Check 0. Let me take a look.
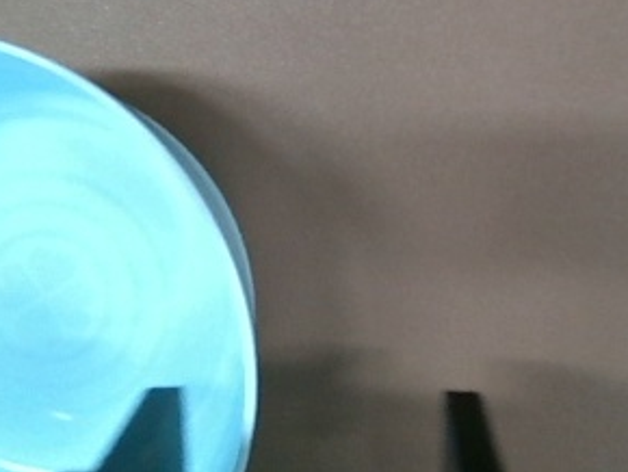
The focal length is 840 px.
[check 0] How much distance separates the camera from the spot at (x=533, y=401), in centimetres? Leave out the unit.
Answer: 18.8
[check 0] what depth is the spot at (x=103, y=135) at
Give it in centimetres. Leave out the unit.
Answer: 18.0
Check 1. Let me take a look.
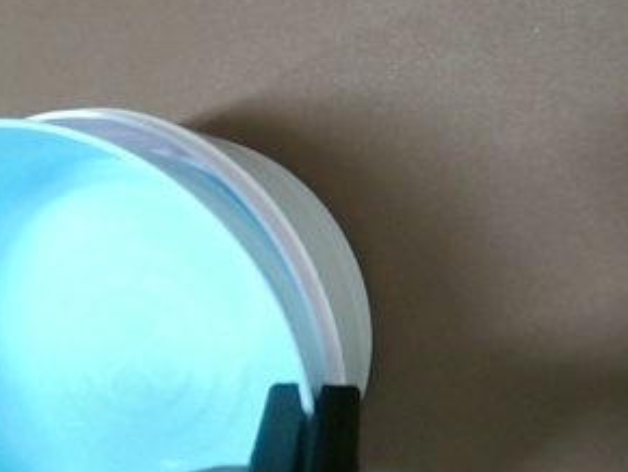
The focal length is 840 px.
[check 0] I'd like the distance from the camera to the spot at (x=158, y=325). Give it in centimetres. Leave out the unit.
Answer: 19.0
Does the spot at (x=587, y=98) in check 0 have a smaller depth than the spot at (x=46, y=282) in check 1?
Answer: yep
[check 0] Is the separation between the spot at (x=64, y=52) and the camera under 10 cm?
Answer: nope
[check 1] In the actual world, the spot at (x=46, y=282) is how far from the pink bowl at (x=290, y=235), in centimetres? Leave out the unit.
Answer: 7.5
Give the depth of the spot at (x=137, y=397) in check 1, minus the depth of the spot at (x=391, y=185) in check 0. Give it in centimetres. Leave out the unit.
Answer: 3.2
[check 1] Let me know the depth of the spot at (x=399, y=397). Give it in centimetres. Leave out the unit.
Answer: 22.6
